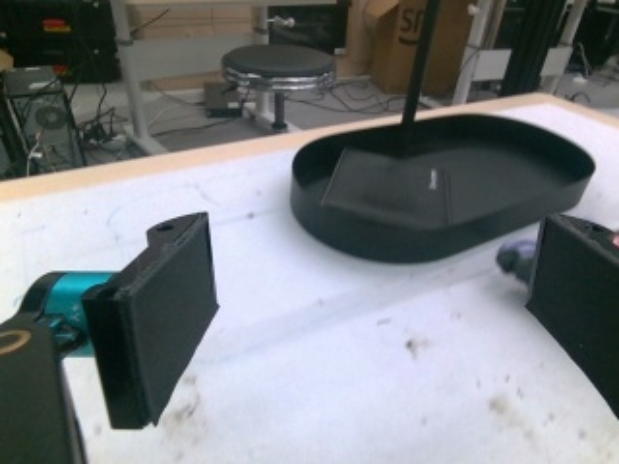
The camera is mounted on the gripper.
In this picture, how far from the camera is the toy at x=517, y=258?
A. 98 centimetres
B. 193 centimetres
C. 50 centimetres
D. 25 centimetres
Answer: D. 25 centimetres
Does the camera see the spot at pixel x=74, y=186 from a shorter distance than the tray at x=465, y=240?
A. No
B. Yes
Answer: A. No
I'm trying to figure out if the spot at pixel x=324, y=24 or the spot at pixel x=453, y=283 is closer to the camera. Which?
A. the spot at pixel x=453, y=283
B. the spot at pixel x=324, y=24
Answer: A. the spot at pixel x=453, y=283
